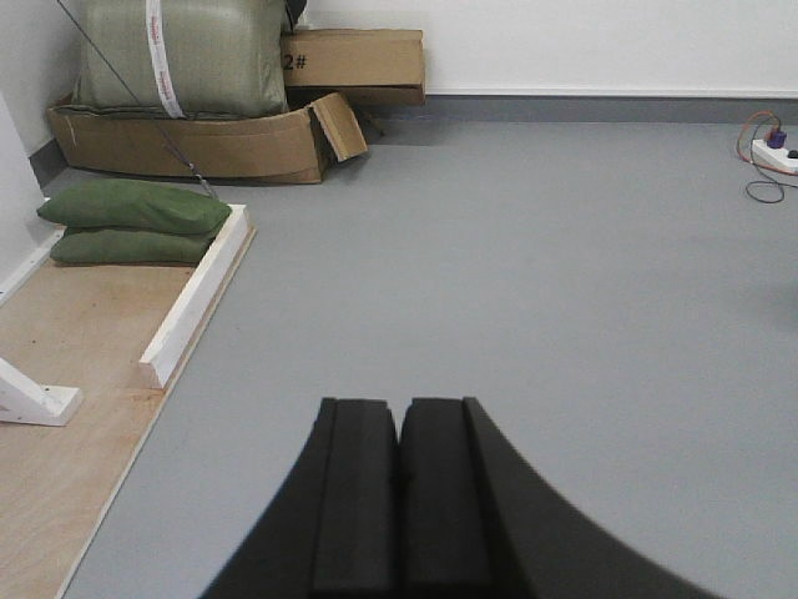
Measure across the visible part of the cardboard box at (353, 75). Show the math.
Real size ≈ 25.3 cm
Edges: (353, 30), (353, 104)
Apparent size = 104 − 30 = 74 px
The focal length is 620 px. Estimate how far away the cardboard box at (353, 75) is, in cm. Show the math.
Distance = focal length × real size ÷ apparent size = 620 × 25.3 ÷ 74 = 212.0 cm
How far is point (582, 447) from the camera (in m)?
1.22
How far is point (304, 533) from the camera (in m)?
0.10
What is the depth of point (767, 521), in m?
1.09
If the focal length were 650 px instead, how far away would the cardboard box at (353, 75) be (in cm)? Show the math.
Distance = focal length × real size ÷ apparent size = 650 × 25.3 ÷ 74 = 222.2 cm
